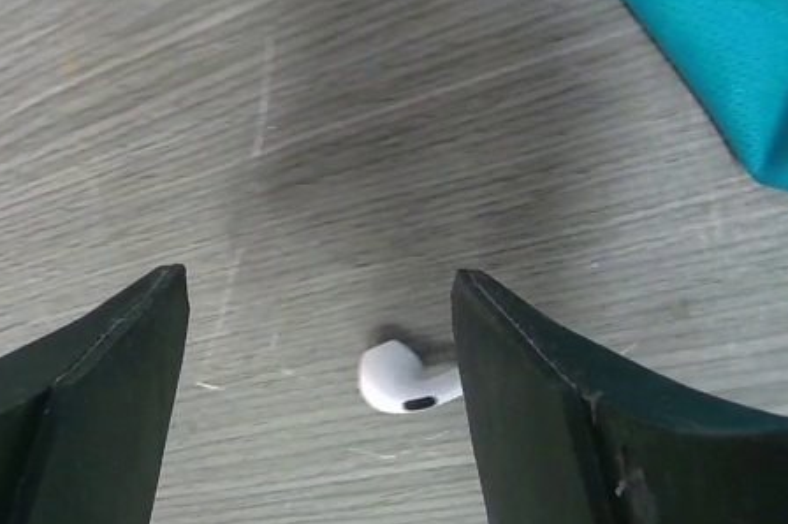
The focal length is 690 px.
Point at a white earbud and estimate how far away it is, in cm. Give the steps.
Position in the image: (394, 385)
Endpoints: (410, 349), (410, 412)
Size in pixels = 412 − 349 = 63 px
Actual size ≈ 1.5 cm
Distance from the camera = focal length × actual size / size in pixels = 690 × 1.5 / 63 = 16.4 cm
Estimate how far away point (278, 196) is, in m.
0.167
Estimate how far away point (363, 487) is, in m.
0.184
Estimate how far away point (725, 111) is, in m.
0.128
